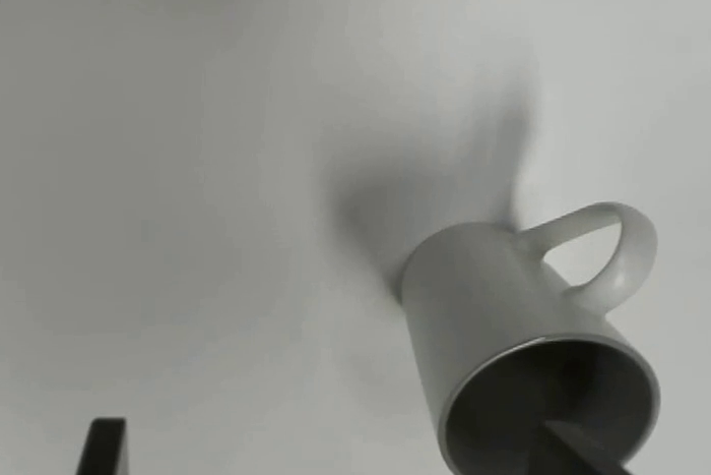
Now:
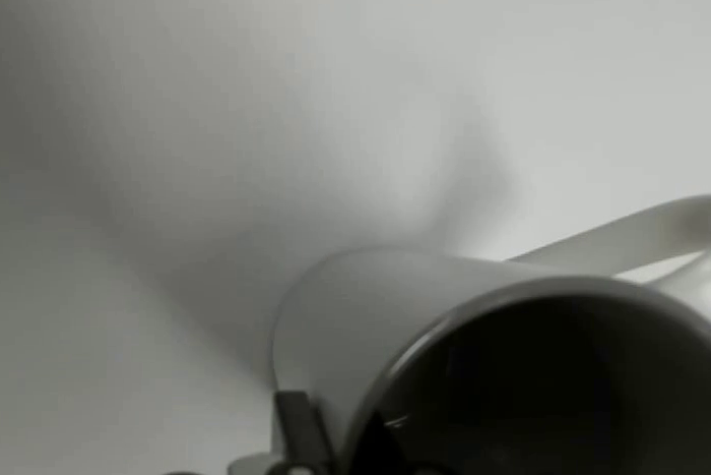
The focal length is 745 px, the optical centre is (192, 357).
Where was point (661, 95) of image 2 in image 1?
[705, 223]
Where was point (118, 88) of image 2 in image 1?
[379, 137]
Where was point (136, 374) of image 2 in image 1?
[323, 304]
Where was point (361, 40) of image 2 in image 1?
[542, 146]
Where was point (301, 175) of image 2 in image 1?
[471, 216]
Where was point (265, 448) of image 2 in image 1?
[385, 361]
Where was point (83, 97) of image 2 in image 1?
[355, 136]
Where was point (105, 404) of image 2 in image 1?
[297, 316]
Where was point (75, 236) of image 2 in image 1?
[317, 217]
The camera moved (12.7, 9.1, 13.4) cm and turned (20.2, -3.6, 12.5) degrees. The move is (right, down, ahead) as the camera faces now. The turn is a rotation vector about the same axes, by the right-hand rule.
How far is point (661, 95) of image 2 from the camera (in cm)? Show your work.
In image 1: (705, 223)
Lens distortion: small
With the camera's turn undone = (705, 223) rotated by (-20.2, 3.6, -12.5) degrees = (748, 370)
Disparity in y = 370 - 95 = 275 px
Pixels from centre = 370 - 357 = 13 px
Depth = (focal length · move down - pixels from centre · move ahead) / disparity = (745 · 9.1 - 13 · 13.4) / 275 = (6779.5 - 174.2) / 275 = 6605.3 / 275 = 24.0 cm
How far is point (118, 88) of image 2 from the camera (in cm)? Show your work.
In image 1: (379, 137)
Lens distortion: small
With the camera's turn undone = (379, 137) rotated by (-20.2, 3.6, -12.5) degrees = (397, 364)
Disparity in x = 397 - 118 = 279 px
Pixels from centre = 397 - 192 = 205 px
Depth = (focal length · move right - pixels from centre · move ahead) / disparity = (745 · 12.7 - 205 · 13.4) / 279 = (9461.5 - 2747) / 279 = 6714.5 / 279 = 24.1 cm
